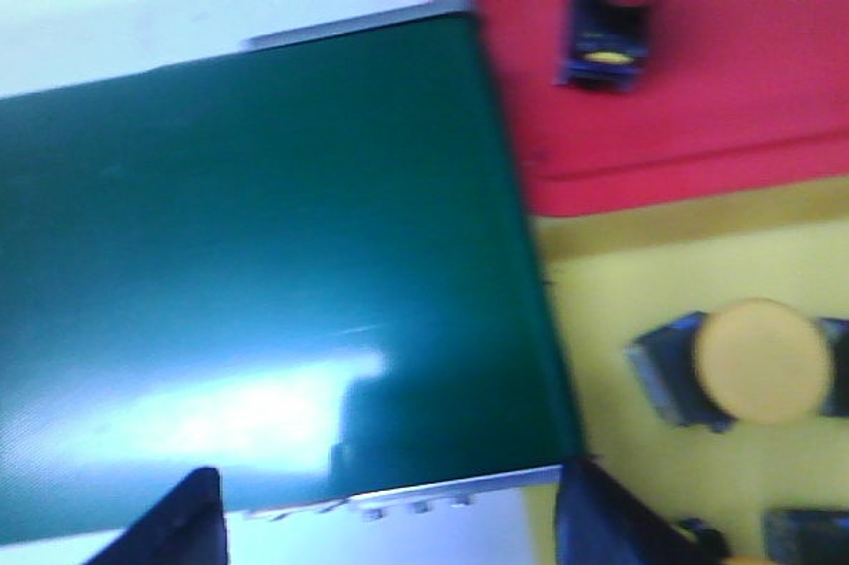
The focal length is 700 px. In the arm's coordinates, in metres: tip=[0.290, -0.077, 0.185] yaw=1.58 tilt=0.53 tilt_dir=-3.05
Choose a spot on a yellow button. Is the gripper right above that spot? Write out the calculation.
Yellow button: at (762, 357)
Where the gripper would land: (420, 484)
Error right in the image: about 0.102 m
Error up in the image: about 0.036 m
Image right, in the arm's axes = (cos(yaw), sin(yaw)) = (cos(1.58), sin(1.58)) = (-0.009, 1.000)
Image up, in the arm's axes = (-sin(yaw), cos(yaw)) = (-1.000, -0.009)
Move = error right * image right + error up * image up = 0.102 * (-0.009, 1.000) + 0.036 * (-1.000, -0.009) = (-0.037, 0.102) m
Goal = tip + move = (0.290, -0.077) + (-0.037, 0.102) = (0.253, 0.025) m
Distance to move = sqrt((-0.037)^2 + 0.102^2) = 0.109 m
Lined up (within 0.02 m)? 0.109 >= 0.02, so no
